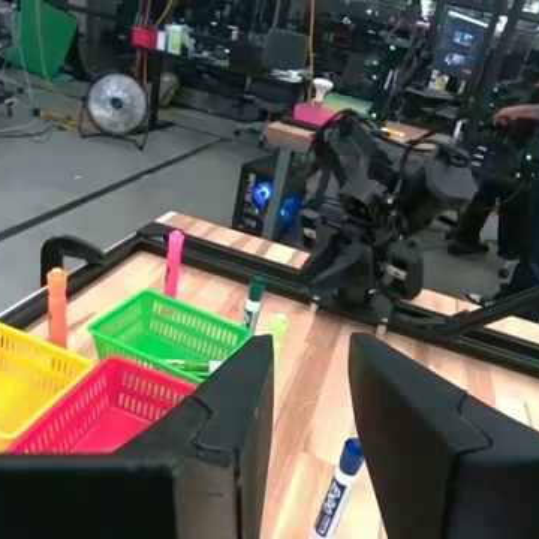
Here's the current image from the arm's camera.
To face the blue-capped marker near x=346, y=463 head-on, the hand should translate 4.4 cm right and 19.6 cm down.
For the fingertips to be even with the blue-capped marker near x=346, y=463, the arm must advance 18.9 cm.
